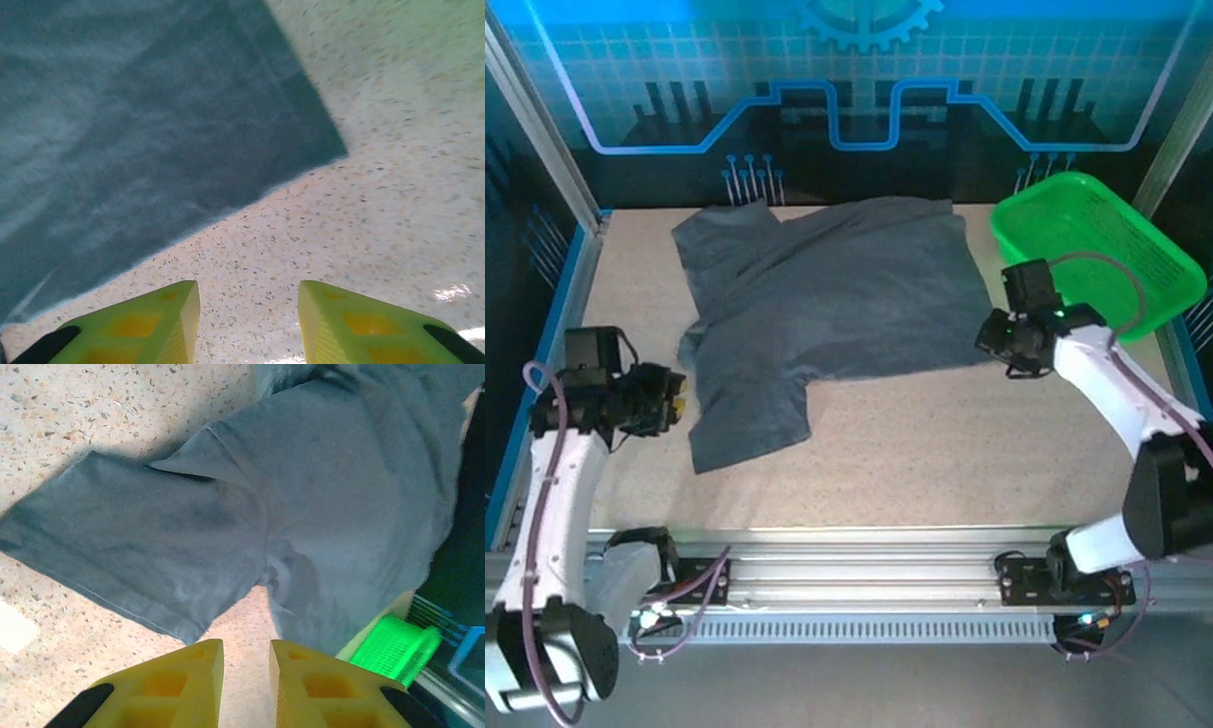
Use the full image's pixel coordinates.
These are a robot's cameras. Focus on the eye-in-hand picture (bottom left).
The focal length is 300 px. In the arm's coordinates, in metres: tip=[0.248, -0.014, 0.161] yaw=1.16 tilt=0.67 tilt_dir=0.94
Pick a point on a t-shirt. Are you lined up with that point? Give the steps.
T-shirt: at (326, 492)
Where the gripper would land if it went straight down: (108, 495)
Error right in the image ~ 0.207 m
Error up in the image ~ -0.052 m
Image right, in the arm's axes = (cos(yaw), sin(yaw)) = (cos(1.16), sin(1.16)) = (0.399, 0.917)
Image up, in the arm's axes = (-sin(yaw), cos(yaw)) = (-0.917, 0.399)
Move = error right * image right + error up * image up = 0.207 * (0.399, 0.917) + (-0.052) * (-0.917, 0.399) = (0.130, 0.169) m
New position = tip + move = (0.248, -0.014) + (0.130, 0.169) = (0.378, 0.155) m
Length of the move = sqrt(0.130**2 + 0.169**2) = 0.213 m
Lined up (within 0.02 m)? 0.213 >= 0.02, so no
